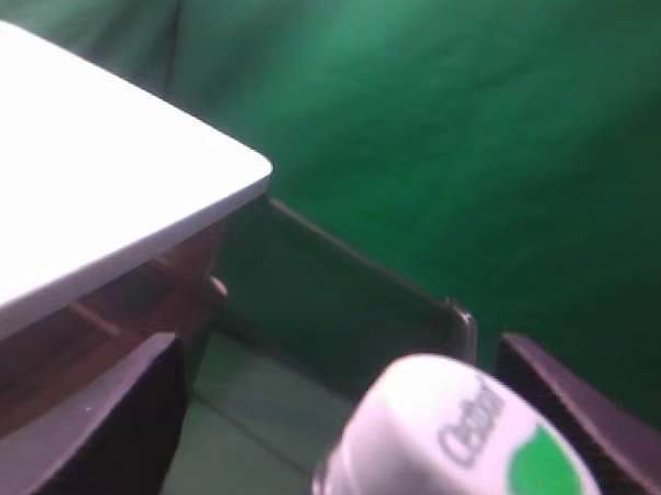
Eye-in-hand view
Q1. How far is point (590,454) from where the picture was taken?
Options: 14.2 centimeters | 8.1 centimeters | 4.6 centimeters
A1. 8.1 centimeters

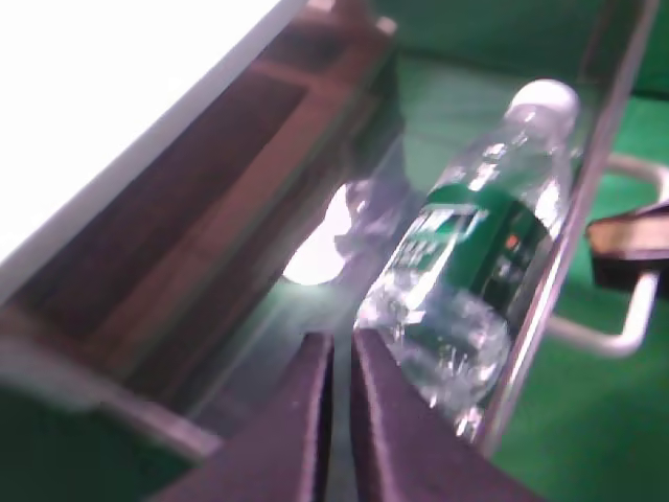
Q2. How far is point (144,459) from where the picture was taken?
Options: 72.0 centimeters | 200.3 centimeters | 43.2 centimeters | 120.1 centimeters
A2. 43.2 centimeters

